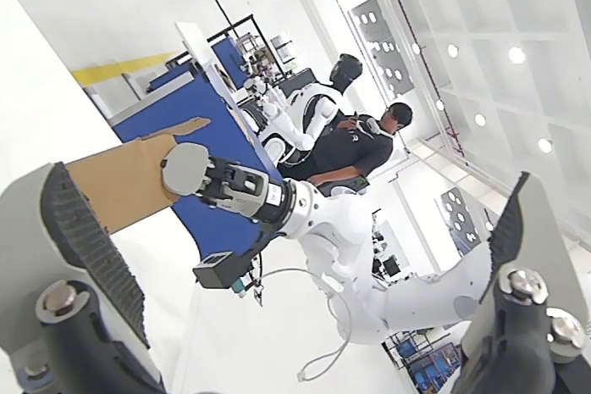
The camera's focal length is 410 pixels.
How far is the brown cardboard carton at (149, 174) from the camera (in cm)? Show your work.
Actual size ≈ 8.1 cm
Edges: (136, 139), (163, 208)
Apparent size = sqrt((163 - 136)^2 + (208 - 139)^2) = 74 px
Depth = focal length * actual size / apparent size = 410 * 8.1 / 74 = 44.9 cm
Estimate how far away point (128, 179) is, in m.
0.428
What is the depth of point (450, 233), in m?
6.495
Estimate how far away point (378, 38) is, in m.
6.627
